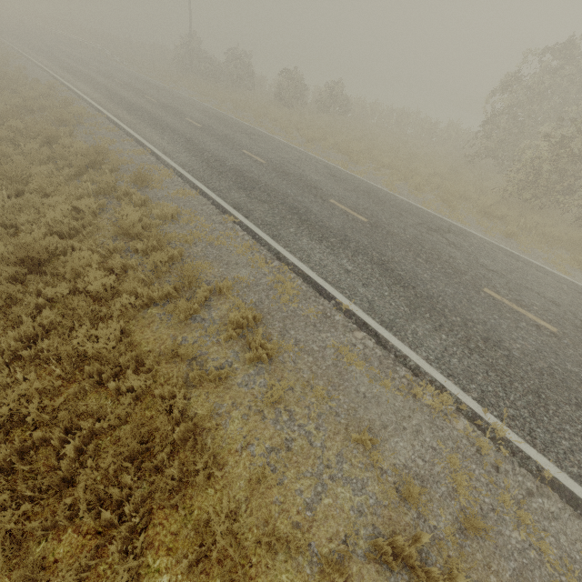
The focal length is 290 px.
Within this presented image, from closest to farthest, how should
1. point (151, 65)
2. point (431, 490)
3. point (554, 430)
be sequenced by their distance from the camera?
point (431, 490) → point (554, 430) → point (151, 65)

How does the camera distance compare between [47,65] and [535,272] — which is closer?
[535,272]

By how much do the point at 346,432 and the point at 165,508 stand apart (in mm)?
2719

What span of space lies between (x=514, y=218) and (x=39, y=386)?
1584cm

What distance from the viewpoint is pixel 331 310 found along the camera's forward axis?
264 inches

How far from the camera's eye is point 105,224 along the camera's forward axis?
8016 millimetres

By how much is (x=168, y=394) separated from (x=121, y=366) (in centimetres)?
115

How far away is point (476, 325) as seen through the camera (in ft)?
22.0

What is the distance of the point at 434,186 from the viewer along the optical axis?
46.2ft

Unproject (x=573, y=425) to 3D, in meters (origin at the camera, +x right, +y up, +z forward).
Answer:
(4.94, -2.35, 5.09)

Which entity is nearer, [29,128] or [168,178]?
[168,178]

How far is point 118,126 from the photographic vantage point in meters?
14.5

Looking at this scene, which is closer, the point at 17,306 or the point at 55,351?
the point at 55,351

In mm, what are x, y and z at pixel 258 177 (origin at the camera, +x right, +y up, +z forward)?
(-1283, 4499, 11562)

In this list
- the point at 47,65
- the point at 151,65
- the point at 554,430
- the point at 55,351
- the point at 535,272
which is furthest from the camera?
the point at 151,65

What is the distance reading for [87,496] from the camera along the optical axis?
11.3ft

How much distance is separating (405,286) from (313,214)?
4055 millimetres

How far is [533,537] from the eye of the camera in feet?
12.9

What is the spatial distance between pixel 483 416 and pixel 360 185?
10312 mm

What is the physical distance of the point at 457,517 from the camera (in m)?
3.98

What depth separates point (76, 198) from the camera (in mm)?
8727

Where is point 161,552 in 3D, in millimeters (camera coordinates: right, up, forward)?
(-1538, -3102, 3453)

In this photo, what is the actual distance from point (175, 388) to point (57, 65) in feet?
109
